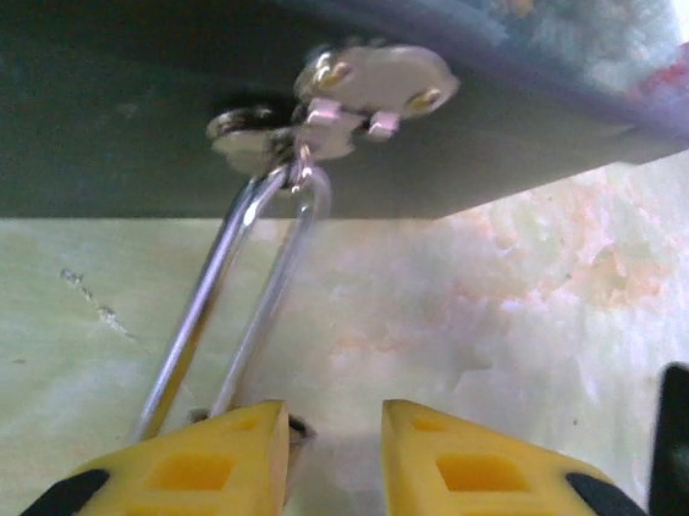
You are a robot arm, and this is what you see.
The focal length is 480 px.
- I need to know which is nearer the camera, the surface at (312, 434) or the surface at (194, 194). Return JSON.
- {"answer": "surface at (194, 194)"}
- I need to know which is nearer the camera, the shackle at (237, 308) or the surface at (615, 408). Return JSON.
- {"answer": "shackle at (237, 308)"}
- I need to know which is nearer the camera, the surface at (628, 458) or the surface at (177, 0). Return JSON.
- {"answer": "surface at (177, 0)"}
